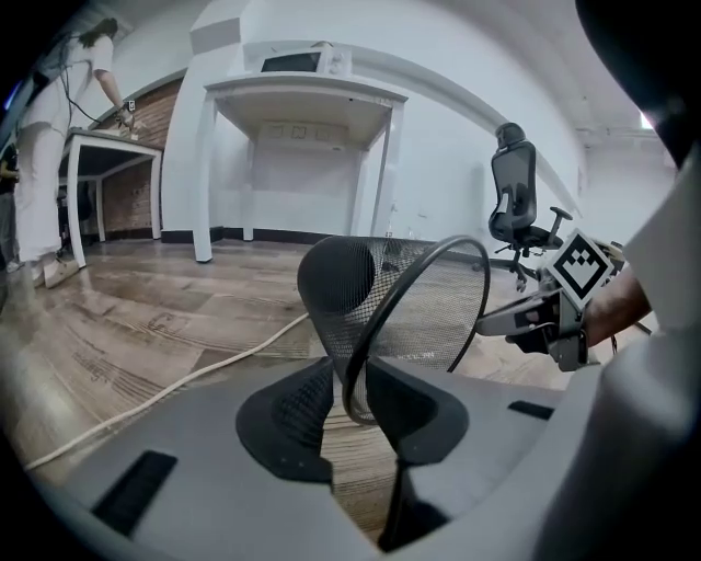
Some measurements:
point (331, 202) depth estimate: 1.08 m
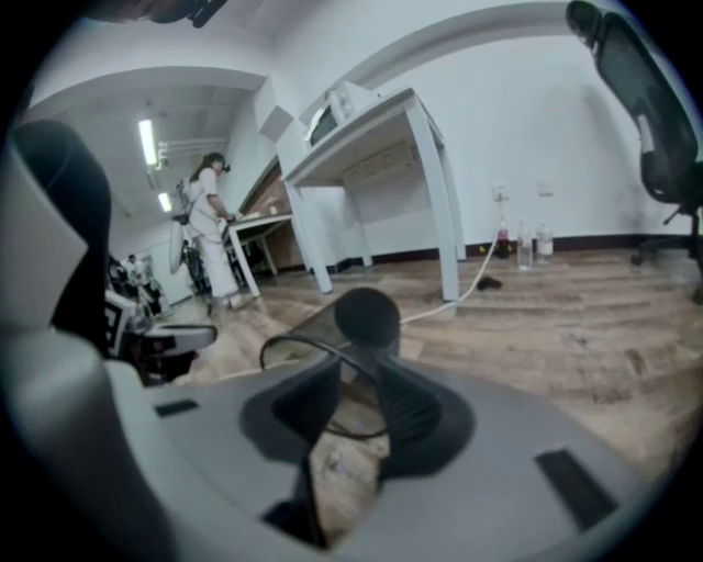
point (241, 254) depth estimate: 1.38 m
